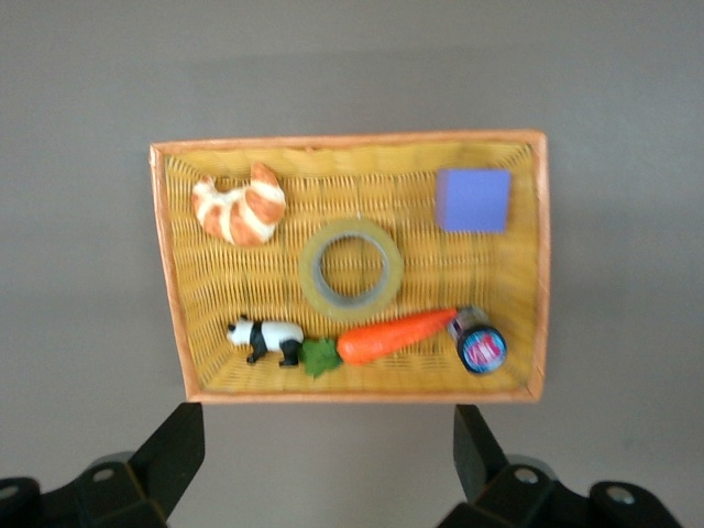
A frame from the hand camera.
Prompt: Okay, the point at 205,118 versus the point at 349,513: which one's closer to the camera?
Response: the point at 205,118

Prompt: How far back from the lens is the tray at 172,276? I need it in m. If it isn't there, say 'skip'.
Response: 0.449m

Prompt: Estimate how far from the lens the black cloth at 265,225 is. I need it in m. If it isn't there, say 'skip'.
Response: skip

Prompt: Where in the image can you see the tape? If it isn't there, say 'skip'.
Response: 352,270

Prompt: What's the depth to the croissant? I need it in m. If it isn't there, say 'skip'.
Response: 0.447m

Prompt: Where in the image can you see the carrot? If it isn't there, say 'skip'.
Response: 395,336

